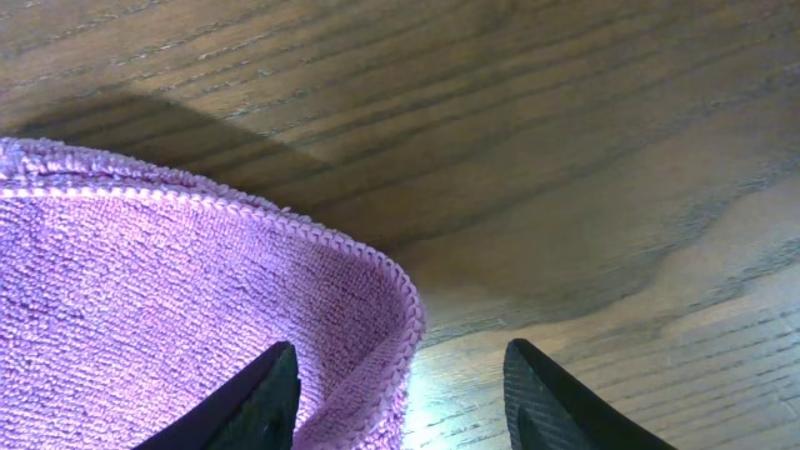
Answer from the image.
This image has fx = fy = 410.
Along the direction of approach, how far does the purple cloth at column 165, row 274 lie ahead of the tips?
About 2.1cm.

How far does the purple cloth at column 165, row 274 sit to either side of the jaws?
Roughly 6.2cm to the left.

